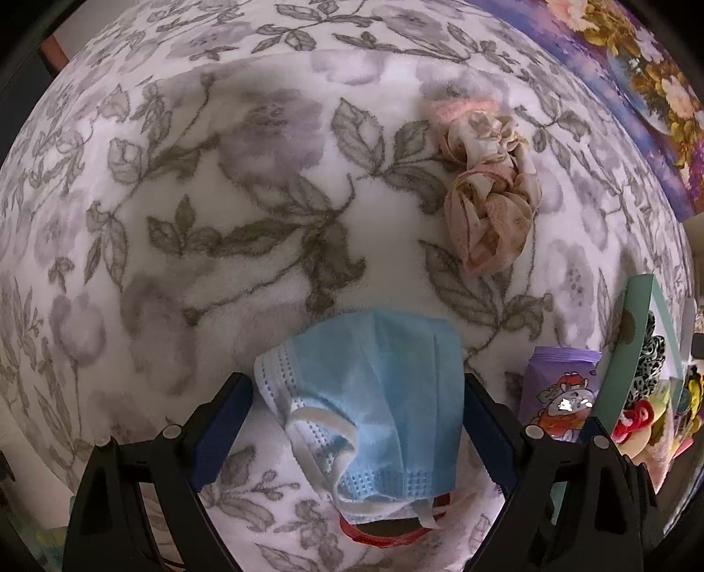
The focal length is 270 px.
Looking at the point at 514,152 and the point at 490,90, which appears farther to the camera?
the point at 490,90

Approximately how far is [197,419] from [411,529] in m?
0.125

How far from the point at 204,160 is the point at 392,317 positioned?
12.2 centimetres

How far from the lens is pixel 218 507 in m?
0.107

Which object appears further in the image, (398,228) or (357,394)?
(398,228)

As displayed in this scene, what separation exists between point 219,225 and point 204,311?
0.133ft

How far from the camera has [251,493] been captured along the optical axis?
110 mm

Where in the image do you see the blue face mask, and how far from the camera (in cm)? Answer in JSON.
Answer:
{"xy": [374, 395], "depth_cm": 8.9}

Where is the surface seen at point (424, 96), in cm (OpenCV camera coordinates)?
(4.6, -12.8, 12.7)

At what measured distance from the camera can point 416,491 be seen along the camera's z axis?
79 mm

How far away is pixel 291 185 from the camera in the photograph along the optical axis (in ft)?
0.385

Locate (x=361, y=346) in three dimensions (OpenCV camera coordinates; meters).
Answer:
(0.004, 0.016, 0.096)

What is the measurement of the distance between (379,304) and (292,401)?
5.7cm

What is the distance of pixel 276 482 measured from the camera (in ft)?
0.368

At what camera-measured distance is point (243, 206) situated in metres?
0.114

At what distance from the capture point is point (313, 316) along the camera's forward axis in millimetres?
117

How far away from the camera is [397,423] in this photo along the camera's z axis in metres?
0.086

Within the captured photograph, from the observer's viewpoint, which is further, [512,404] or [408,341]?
[512,404]
